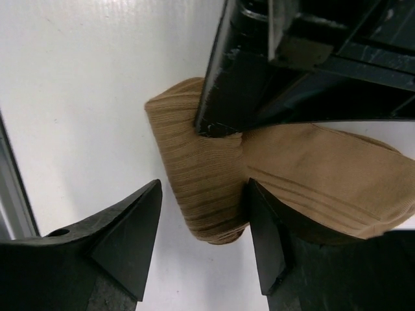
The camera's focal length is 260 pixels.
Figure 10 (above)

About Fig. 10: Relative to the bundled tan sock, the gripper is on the left.
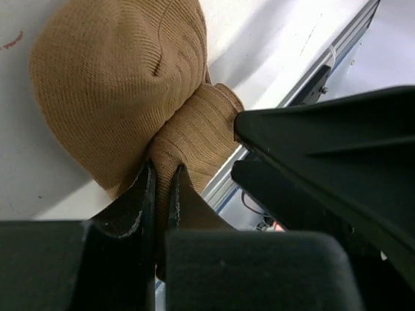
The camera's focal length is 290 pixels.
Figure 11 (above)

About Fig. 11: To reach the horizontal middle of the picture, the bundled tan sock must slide right.
